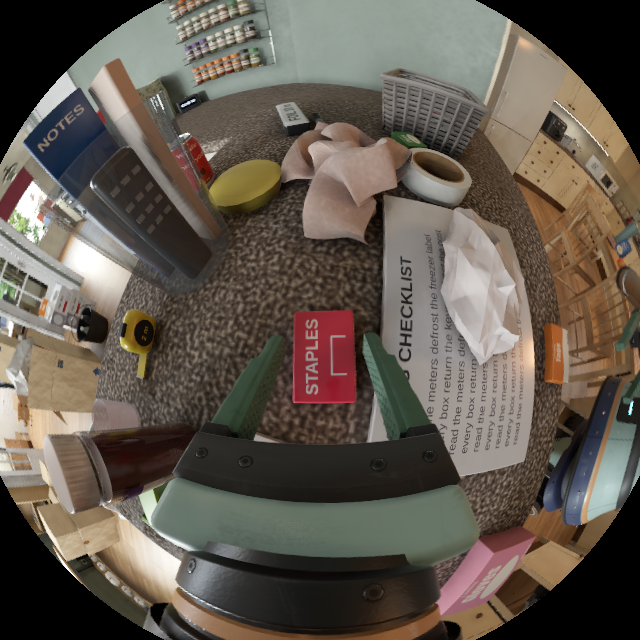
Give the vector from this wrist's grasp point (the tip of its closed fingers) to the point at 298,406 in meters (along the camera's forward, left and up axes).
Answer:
(0.009, 0.022, -0.056)

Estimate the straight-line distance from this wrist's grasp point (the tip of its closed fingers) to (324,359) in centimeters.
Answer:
1.2

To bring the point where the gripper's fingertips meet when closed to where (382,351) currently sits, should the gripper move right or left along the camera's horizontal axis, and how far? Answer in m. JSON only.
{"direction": "right", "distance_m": 0.037}

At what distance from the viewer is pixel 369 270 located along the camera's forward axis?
0.21 meters

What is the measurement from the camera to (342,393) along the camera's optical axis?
15.7 cm

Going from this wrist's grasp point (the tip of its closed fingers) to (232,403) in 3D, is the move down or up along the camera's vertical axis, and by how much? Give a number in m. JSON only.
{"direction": "down", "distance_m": 0.019}

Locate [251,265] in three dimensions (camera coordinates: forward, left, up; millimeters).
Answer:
(221, 75, 60)

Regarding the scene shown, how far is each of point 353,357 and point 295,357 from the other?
46mm

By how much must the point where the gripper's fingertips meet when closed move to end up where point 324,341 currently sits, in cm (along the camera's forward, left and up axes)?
(0.2, -0.1, 0.2)

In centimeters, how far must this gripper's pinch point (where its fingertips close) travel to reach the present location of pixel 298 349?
2.1

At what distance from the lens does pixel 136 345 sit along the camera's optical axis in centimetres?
17.0

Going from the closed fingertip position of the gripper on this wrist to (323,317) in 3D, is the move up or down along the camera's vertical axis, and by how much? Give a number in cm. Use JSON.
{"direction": "up", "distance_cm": 2.1}

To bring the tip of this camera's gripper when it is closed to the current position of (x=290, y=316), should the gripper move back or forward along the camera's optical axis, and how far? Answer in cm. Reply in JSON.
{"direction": "forward", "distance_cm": 3.4}

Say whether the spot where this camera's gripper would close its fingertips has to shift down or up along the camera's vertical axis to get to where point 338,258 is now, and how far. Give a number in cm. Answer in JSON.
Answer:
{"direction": "up", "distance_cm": 8.3}

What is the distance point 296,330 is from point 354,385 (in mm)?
64

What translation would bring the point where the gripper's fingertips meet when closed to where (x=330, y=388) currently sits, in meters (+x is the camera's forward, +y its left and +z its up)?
(-0.009, -0.005, -0.033)

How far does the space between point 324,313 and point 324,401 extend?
7.1 cm

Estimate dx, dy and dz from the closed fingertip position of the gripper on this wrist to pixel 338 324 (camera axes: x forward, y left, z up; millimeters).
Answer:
(6, -12, 15)

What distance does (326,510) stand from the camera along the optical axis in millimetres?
35

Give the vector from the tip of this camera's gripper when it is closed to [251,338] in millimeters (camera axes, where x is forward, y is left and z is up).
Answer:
(30, 68, 1)
